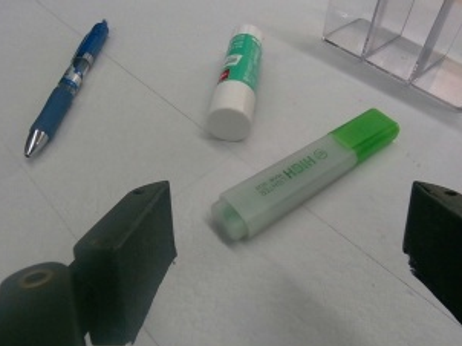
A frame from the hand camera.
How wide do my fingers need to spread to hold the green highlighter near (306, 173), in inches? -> Looks like 0.9 inches.
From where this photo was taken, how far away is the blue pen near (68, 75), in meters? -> It's 0.220 meters away.
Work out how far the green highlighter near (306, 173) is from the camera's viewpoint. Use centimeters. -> The depth is 16.9 centimeters.
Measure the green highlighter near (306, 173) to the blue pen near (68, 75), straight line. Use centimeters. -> Around 17.3 centimeters.
